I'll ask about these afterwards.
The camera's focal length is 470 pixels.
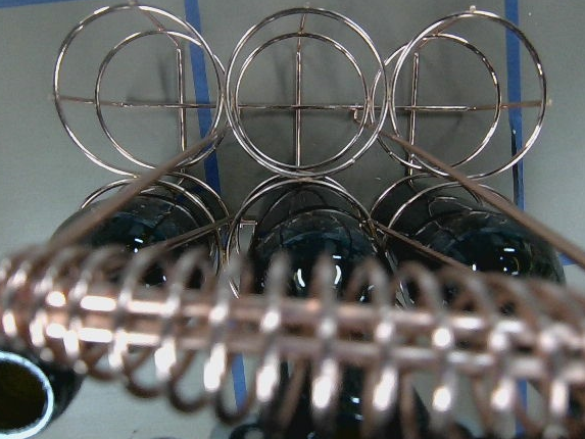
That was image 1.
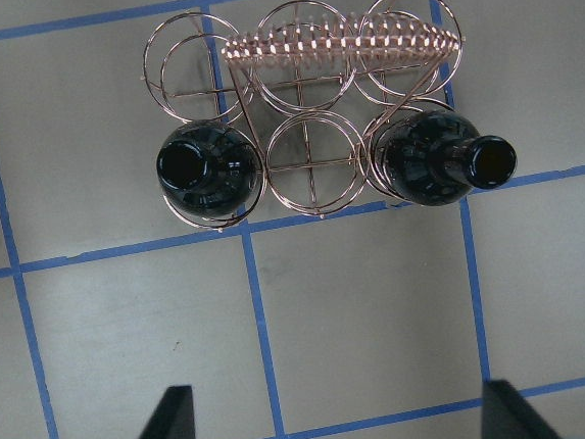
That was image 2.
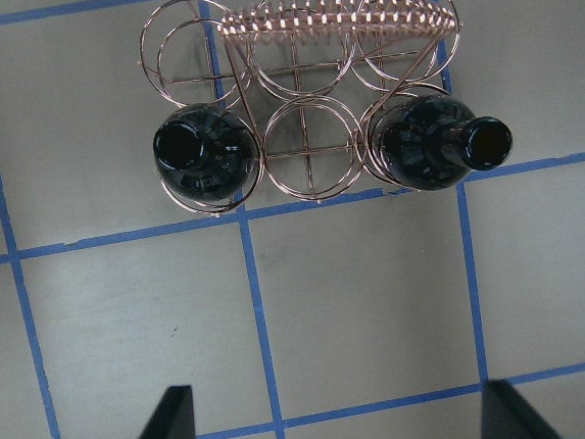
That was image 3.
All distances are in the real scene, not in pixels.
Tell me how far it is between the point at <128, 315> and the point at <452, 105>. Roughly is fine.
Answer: around 39cm
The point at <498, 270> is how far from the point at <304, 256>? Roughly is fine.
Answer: around 22cm
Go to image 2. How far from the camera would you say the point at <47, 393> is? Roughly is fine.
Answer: around 52cm
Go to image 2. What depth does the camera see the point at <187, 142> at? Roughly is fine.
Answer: around 25cm
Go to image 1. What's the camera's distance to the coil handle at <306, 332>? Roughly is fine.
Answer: around 12cm
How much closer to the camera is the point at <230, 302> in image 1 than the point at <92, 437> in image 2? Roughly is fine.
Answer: 40cm
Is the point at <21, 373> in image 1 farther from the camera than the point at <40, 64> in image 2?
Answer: nope
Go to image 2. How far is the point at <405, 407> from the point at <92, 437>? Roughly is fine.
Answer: around 35cm
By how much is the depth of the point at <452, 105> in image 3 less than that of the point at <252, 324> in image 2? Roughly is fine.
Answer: 19cm
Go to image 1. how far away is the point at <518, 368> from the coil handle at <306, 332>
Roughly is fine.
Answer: around 5cm
